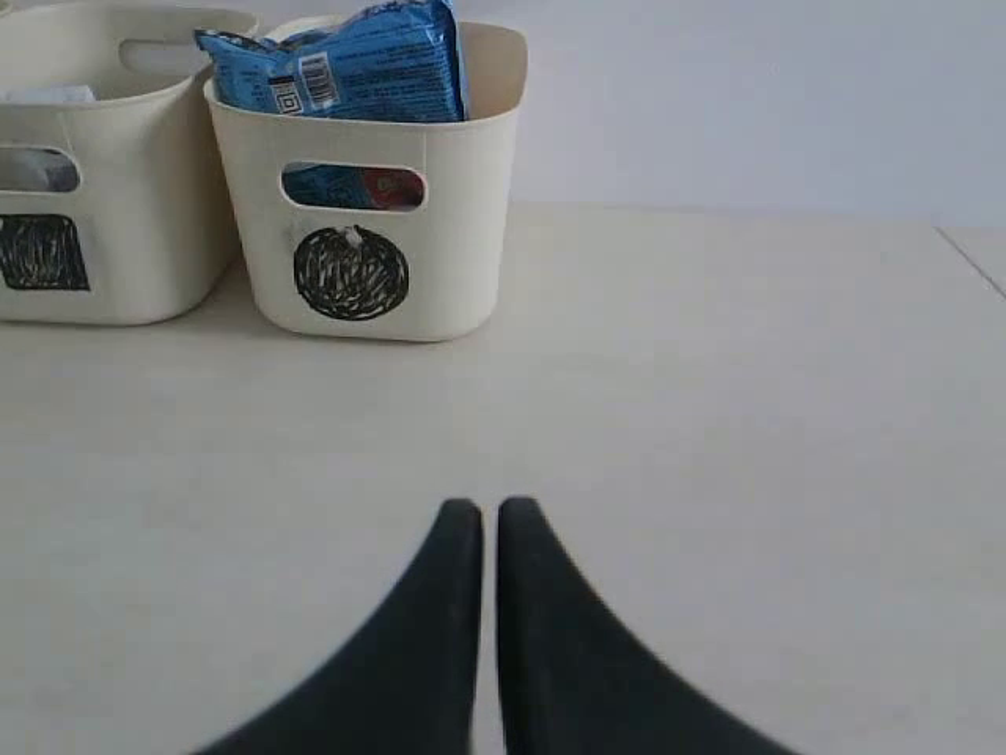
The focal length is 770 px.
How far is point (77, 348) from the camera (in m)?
0.464
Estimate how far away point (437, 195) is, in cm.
41.6
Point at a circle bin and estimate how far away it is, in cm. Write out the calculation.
Position in the image: (431, 258)
Opposite edges: (241, 230), (509, 169)
Apparent span = √((509 - 241)² + (230 - 169)²) = 275 px
Real span ≈ 15.7 cm
Distance from the camera = focal length × real span / apparent span = 770 × 15.7 / 275 = 44.0 cm
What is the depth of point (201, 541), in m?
0.346
